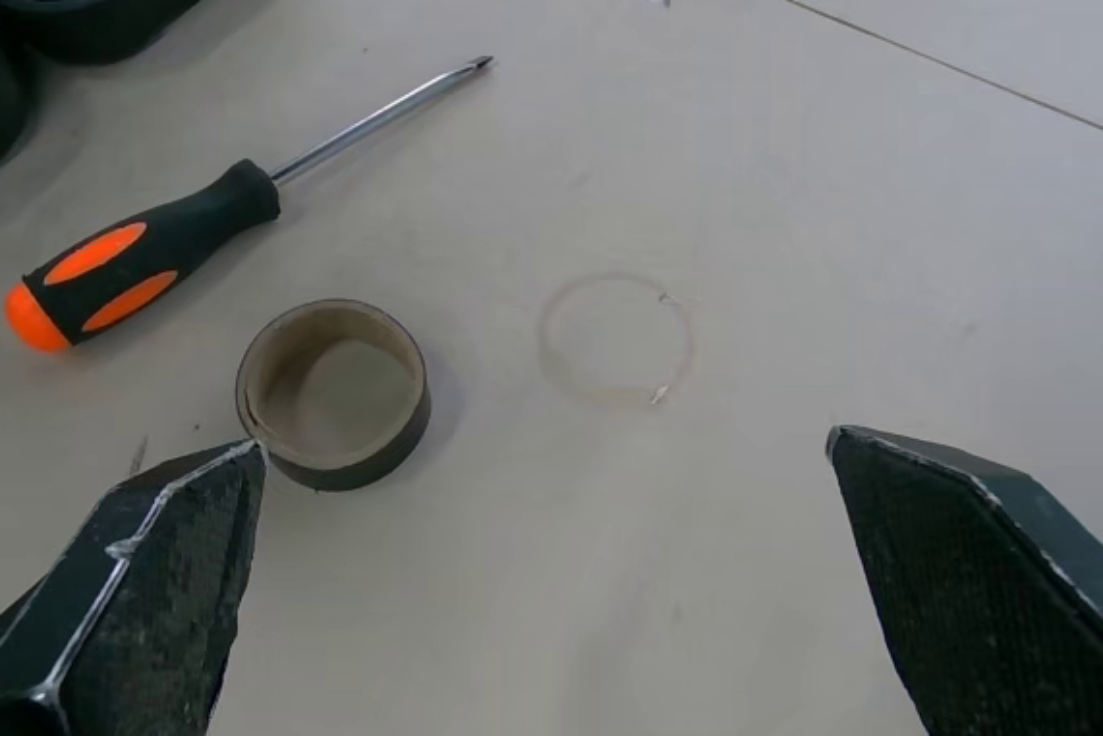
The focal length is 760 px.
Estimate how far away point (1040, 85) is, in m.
0.252
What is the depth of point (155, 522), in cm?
7.1
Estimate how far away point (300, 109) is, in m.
0.258
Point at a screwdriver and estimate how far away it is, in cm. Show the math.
Position in the image: (95, 284)
Edges: (16, 331), (449, 72)
Span in the image = √((449 − 16)² + (331 − 72)²) = 505 px
True span ≈ 15.9 cm
Depth = focal length × true span / span in the image = 760 × 15.9 / 505 = 23.9 cm
